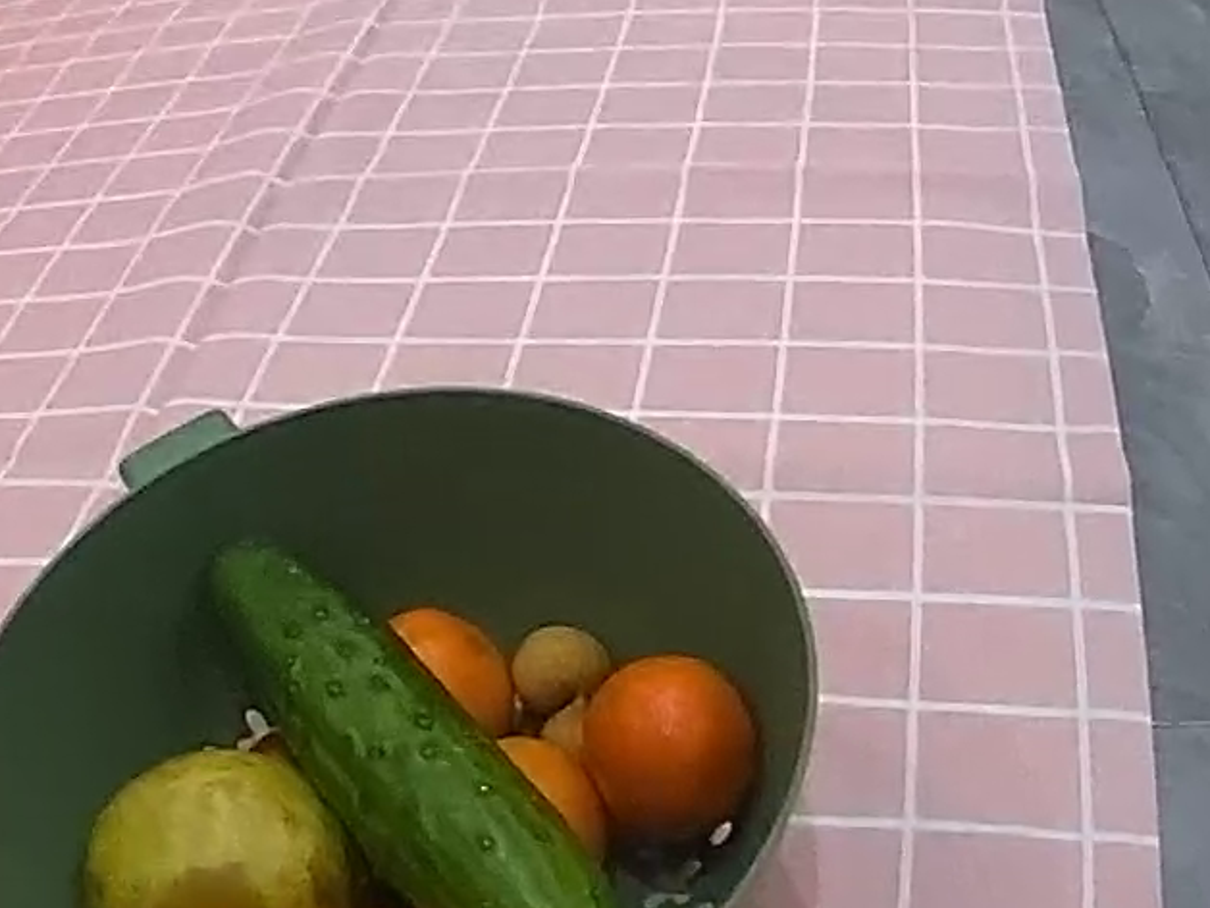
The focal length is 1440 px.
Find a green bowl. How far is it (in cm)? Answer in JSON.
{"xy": [513, 507], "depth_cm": 37.5}
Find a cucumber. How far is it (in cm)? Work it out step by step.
Location: (447, 822)
Endpoints: (347, 827), (468, 716)
Size in pixels = sqrt((468 - 347)^2 + (827 - 716)^2) = 164 px
True size ≈ 3.6 cm
Depth = focal length * true size / size in pixels = 1440 * 3.6 / 164 = 31.6 cm
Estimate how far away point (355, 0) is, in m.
0.735
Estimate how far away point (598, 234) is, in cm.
54.7
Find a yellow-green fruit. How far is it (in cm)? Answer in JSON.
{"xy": [212, 847], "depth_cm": 31.3}
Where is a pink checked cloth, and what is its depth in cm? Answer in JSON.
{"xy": [706, 151], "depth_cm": 57.7}
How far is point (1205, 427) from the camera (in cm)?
98.9
